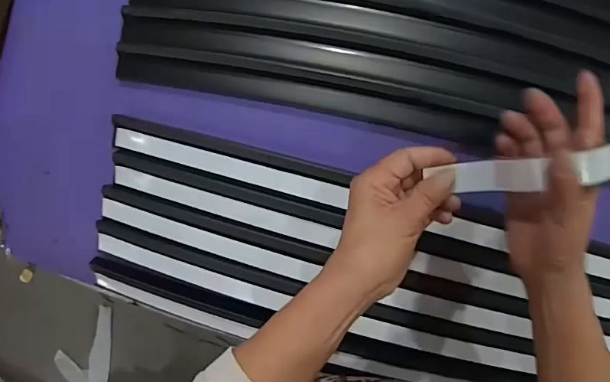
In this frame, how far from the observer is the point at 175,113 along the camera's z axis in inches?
17.45

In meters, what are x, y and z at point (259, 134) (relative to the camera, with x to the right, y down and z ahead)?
(-0.042, -0.052, 0.425)

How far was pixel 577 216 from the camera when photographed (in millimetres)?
247

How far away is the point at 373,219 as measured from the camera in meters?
0.304

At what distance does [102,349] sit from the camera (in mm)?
1403

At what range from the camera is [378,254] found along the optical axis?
0.984 ft

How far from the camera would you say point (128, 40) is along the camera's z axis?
1.506 ft

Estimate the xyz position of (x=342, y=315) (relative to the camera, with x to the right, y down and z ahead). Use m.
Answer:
(0.024, 0.083, 0.306)

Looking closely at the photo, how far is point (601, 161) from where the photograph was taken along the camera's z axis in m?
0.265

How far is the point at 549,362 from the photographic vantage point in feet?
0.964

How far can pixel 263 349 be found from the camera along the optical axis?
31.3 cm
